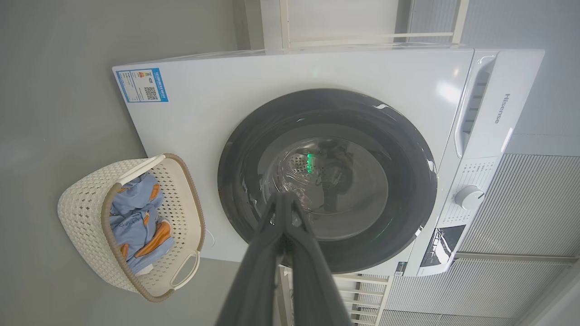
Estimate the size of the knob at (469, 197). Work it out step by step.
Real span: about 5.1 cm
Opposite edges: (462, 207), (477, 187)
Apparent span = sqrt((477 - 462)^2 + (207 - 187)^2) = 25 px
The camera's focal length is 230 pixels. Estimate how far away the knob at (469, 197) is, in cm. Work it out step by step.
Depth = focal length * real span / apparent span = 230 * 5.1 / 25 = 46.9 cm
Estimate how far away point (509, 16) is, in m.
0.863
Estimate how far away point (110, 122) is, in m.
0.472
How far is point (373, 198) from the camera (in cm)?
50.7
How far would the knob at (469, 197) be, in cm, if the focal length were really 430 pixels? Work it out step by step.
Depth = focal length * real span / apparent span = 430 * 5.1 / 25 = 87.7 cm
